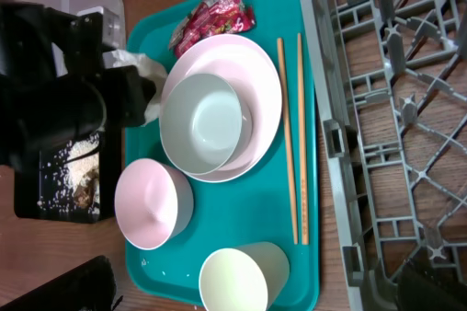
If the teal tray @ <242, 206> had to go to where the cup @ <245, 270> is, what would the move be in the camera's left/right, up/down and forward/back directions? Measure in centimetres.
1 to the right; 5 down; 9 back
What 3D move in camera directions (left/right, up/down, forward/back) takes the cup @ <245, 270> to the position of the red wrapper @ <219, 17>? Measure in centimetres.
4 to the left; 29 up; 8 forward
